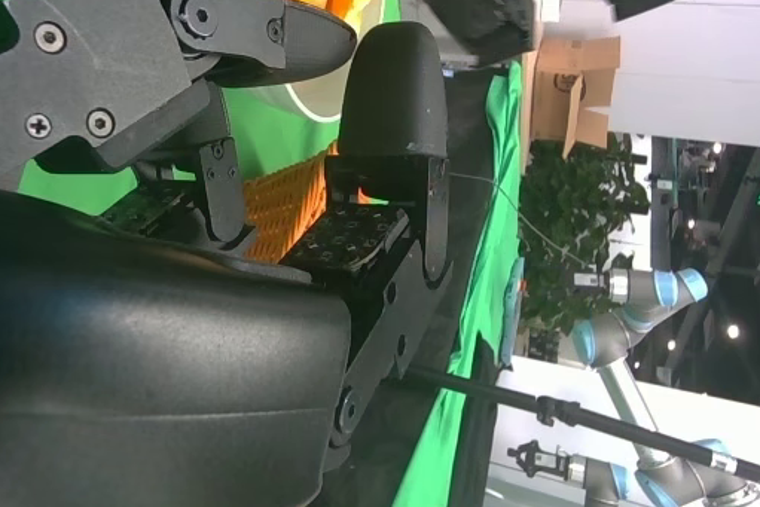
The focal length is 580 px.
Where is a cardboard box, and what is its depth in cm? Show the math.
Pixel: (570, 73)
Endpoints: (570, 39), (570, 152)
Span in the image = 152 - 39 = 113 px
Real span ≈ 48.6 cm
Depth = focal length × real span / span in the image = 580 × 48.6 / 113 = 249.5 cm
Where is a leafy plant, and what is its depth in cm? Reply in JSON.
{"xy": [580, 197], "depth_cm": 442.3}
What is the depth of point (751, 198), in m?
5.275
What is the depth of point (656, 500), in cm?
143.9
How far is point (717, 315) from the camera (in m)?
5.128
